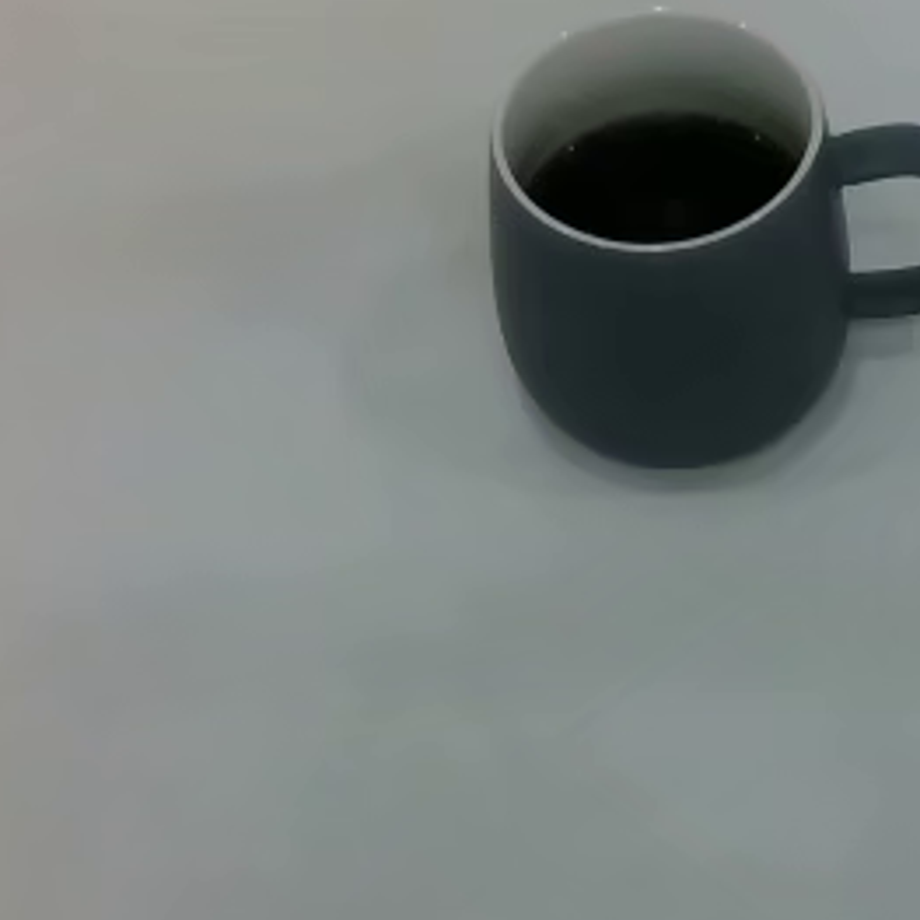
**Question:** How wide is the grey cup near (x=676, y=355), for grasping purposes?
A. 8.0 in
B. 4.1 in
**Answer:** B.

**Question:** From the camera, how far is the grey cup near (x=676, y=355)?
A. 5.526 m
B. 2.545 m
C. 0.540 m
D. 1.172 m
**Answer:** C.

